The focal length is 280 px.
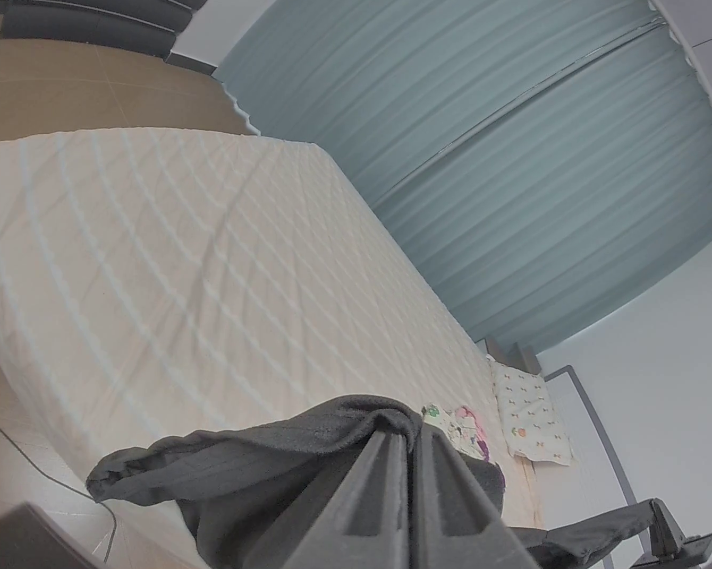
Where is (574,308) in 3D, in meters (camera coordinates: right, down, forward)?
(1.572, 0.179, 1.608)

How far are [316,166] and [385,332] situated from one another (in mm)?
824

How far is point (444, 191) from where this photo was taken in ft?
5.324

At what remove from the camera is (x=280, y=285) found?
2.133 ft

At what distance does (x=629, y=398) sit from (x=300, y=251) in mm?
1740

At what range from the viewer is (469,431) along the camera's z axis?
767mm

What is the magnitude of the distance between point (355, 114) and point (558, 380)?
219.1 centimetres

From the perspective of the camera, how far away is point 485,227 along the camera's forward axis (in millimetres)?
1619

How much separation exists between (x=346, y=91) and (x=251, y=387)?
71.97 inches

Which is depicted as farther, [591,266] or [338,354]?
[591,266]

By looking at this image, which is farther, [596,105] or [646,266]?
[646,266]

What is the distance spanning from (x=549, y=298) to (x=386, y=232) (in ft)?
4.140

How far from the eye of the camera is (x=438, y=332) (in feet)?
4.052

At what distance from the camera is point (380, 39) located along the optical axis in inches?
55.02

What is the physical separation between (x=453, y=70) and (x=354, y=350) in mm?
1688

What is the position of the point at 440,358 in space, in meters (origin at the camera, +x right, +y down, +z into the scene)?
(0.343, 0.310, 1.086)

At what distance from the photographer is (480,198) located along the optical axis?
1563 millimetres

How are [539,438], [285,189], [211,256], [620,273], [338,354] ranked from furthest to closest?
1. [620,273]
2. [539,438]
3. [285,189]
4. [338,354]
5. [211,256]

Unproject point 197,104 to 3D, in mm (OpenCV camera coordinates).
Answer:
(-1100, -1177, 1560)

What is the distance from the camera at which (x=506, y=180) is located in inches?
57.88

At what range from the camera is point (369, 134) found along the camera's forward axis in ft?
5.410

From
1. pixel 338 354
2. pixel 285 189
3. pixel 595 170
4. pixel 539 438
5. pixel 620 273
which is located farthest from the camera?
pixel 620 273

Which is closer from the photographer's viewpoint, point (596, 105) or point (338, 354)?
point (338, 354)
